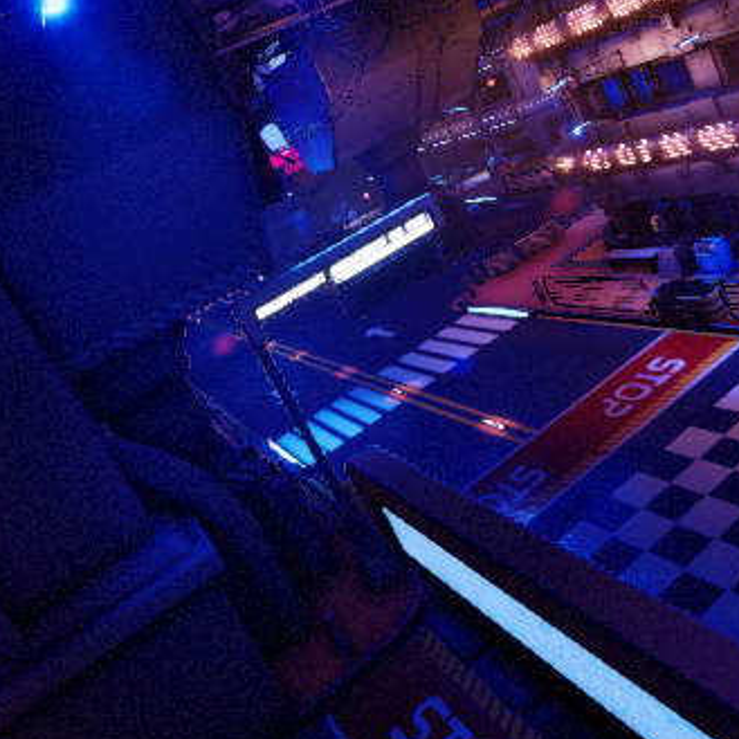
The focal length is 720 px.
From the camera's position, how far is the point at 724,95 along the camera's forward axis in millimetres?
20291

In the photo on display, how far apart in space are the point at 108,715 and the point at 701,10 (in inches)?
869

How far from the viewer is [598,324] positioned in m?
24.2

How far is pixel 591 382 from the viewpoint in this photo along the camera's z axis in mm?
21012

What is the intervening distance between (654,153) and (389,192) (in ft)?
67.9

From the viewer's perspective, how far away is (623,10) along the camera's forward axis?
2040cm

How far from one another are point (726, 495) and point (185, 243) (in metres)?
12.0

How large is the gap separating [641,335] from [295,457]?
487 inches

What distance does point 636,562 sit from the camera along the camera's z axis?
14.3 meters

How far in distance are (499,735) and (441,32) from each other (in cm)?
3325

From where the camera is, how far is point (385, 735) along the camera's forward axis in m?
13.6

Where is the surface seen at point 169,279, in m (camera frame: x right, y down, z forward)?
(-4.20, -1.96, 15.02)

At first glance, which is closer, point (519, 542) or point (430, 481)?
point (519, 542)

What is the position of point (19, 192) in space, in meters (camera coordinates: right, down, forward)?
(-5.72, -2.95, 11.49)

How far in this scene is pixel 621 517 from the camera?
1556cm

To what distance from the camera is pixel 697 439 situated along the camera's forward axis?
54.5ft

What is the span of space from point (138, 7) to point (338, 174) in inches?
2322

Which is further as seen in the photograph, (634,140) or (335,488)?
(634,140)

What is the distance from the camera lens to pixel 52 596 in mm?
12973

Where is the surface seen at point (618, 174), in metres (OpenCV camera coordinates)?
(9.17, -7.26, 25.65)

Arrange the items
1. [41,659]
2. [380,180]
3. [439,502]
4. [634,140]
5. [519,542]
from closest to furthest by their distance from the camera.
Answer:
[519,542], [439,502], [41,659], [634,140], [380,180]

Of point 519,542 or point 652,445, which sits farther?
point 652,445

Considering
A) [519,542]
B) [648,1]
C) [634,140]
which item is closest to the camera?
[519,542]
